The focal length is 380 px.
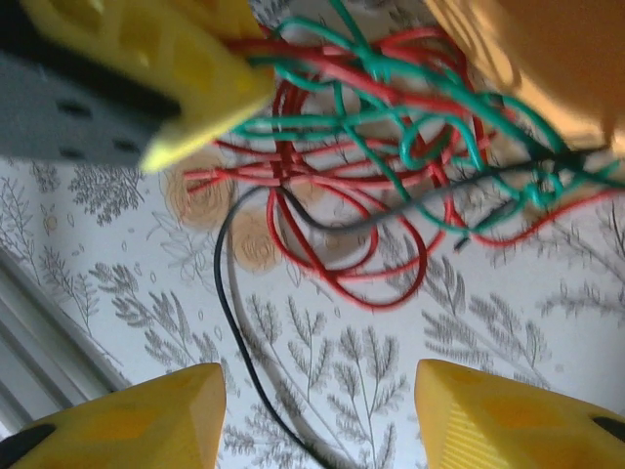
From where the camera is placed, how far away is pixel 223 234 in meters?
0.193

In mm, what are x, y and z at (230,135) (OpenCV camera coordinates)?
(-42, -49, 190)

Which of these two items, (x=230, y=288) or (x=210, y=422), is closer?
(x=210, y=422)

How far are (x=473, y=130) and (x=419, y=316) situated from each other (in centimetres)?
8.2

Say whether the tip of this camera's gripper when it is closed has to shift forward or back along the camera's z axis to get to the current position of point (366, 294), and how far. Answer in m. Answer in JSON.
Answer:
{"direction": "forward", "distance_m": 0.082}

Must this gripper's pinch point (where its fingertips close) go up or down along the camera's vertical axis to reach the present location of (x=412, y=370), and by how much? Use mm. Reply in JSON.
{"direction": "down", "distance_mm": 26}

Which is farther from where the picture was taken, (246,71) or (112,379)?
(112,379)

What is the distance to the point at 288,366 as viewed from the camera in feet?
0.610

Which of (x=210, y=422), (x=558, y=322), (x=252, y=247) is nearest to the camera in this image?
(x=210, y=422)

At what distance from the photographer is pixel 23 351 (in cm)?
23.1

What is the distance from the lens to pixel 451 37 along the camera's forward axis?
6.21 inches

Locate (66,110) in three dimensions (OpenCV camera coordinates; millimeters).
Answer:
(-45, -22, 68)

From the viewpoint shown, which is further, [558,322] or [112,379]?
[112,379]

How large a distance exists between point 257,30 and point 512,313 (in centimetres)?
14.4

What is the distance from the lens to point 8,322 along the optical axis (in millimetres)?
234

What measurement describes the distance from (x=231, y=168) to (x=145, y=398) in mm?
134

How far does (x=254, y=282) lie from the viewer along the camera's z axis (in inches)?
7.45

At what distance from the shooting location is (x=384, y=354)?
0.174 meters

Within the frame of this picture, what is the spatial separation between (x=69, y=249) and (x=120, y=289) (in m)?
0.041

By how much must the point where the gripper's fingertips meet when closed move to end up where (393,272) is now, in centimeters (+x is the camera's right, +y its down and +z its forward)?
(3.4, -1.9, 7.8)

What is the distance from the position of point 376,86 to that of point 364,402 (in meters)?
0.143

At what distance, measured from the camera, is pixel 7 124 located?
0.243 ft

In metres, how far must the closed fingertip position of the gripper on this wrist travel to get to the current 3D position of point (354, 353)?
0.088

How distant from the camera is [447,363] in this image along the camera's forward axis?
85mm

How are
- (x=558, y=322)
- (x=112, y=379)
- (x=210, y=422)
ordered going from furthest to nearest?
(x=112, y=379)
(x=558, y=322)
(x=210, y=422)

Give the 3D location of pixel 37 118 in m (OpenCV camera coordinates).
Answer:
(-0.053, -0.022, 0.071)

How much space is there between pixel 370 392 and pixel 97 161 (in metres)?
0.146
